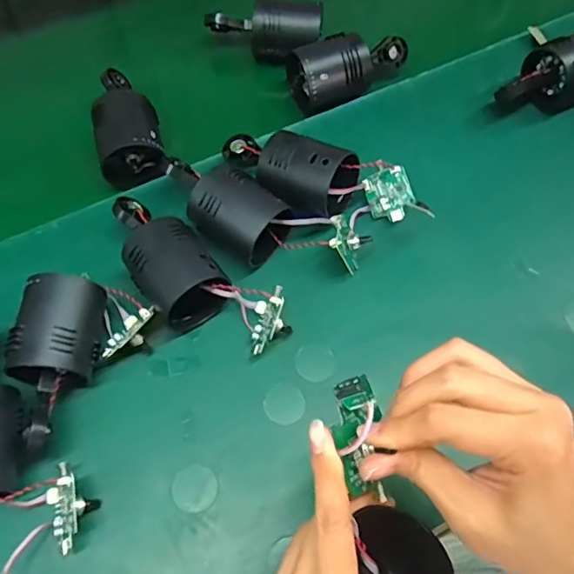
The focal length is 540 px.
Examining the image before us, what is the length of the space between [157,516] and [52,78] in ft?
2.946

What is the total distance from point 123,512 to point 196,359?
0.366ft

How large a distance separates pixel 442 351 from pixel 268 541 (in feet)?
0.577

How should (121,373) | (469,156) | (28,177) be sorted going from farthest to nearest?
(28,177)
(469,156)
(121,373)

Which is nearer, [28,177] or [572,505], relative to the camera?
[572,505]

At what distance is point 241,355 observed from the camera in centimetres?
39.7

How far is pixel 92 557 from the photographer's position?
0.337 meters

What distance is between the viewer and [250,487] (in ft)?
1.161

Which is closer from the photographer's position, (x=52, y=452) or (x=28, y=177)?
(x=52, y=452)

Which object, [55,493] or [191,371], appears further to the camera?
[191,371]

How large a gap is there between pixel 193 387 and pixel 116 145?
0.684 ft

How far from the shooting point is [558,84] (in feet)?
1.658

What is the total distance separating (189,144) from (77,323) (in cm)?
75.5

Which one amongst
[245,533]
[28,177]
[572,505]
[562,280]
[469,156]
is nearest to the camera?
[572,505]

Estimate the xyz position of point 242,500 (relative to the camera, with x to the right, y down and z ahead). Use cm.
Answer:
(-2.9, 13.9, 35.0)

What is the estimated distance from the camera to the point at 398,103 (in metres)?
0.535

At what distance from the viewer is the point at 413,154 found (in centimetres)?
51.2

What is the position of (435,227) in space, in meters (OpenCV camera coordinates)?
(0.127, -0.051, 0.461)

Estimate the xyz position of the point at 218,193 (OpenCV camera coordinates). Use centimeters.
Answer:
(-5.1, -7.0, 40.2)

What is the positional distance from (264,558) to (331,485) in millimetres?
134

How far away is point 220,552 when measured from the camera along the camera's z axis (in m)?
0.336

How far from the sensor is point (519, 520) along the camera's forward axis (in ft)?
0.727

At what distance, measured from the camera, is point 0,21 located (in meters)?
0.898
